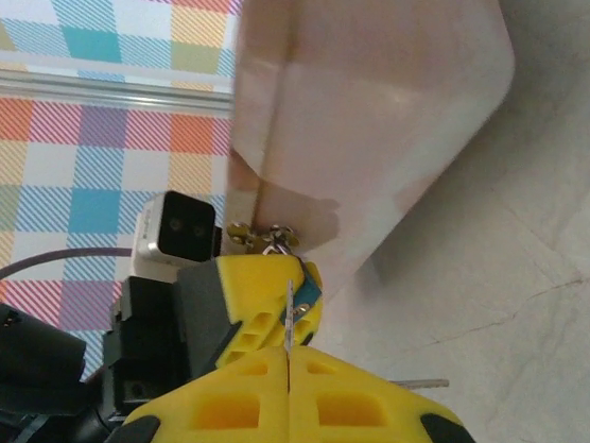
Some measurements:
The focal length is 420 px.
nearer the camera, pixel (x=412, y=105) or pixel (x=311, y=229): pixel (x=412, y=105)
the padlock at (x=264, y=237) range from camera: 216 mm
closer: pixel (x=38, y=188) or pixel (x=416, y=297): pixel (x=416, y=297)
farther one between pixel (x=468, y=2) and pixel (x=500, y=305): pixel (x=500, y=305)
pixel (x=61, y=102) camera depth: 812 mm
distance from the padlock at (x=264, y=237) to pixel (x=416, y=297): 108 mm
